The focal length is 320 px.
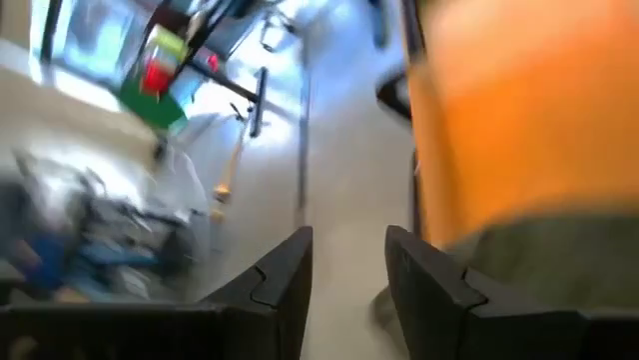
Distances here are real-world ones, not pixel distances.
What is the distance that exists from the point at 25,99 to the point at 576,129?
15.063 feet

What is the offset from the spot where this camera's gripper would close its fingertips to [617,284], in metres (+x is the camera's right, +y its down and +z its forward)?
(0.184, 0.048, 0.101)

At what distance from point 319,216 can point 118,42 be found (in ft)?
11.002

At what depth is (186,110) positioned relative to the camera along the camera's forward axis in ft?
13.983

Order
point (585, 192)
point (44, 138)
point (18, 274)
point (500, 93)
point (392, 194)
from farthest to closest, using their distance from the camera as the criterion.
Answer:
point (44, 138)
point (18, 274)
point (392, 194)
point (500, 93)
point (585, 192)

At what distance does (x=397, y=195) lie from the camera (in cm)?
148.6

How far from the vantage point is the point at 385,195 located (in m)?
1.537

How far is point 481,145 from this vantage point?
1.152 ft

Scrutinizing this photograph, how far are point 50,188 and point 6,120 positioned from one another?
1.313 meters

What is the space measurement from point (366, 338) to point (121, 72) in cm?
410.5

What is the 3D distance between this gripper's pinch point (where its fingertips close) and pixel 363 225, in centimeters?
148.7

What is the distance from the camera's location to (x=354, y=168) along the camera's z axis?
5.775 feet

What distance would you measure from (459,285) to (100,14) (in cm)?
439.8

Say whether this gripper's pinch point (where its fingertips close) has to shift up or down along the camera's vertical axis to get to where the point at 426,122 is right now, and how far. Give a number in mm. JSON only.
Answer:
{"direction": "up", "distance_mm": 89}

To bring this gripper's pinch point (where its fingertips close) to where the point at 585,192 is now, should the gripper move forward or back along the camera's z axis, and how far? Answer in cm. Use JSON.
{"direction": "forward", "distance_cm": 16.3}

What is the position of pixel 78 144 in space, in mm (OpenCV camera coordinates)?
(-2718, -427, 3564)

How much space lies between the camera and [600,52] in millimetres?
298

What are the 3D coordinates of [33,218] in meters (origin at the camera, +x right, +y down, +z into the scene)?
(-2.192, 0.270, 2.426)

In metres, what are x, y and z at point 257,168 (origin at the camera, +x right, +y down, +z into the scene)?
(-0.514, -0.113, 2.550)

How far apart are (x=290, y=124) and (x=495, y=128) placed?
2148mm

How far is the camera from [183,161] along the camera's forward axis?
3.859 meters

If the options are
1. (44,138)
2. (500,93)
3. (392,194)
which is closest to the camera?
(500,93)

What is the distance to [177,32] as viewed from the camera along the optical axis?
2.054m

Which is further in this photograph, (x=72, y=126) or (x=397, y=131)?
(x=72, y=126)

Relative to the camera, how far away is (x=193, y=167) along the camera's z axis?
11.637ft

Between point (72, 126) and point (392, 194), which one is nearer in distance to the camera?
point (392, 194)

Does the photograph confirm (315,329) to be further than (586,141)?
Yes
